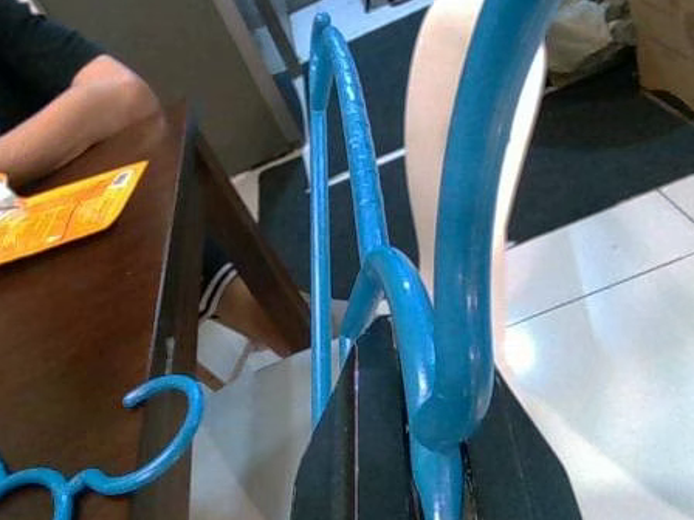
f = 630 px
### What's the spatial distance between point [27, 242] and point [101, 152], in centimeters? Just the number.
17.9

### What's the spatial distance between point [453, 192] and point [158, 348], in centimeters? Just the number.
30.9

### What's the spatial distance between point [476, 251] and point [67, 75], in centimeters? Just the number.
77.6

### What's the camera depth reading for point [67, 75], in centimeters? Just the number.
73.2

### Depth estimate for point [158, 348], please. Give it in centimeters. Just the number.
34.6

### Is point [101, 152] in front of point [476, 251], as seen from the camera? (yes/no)
no

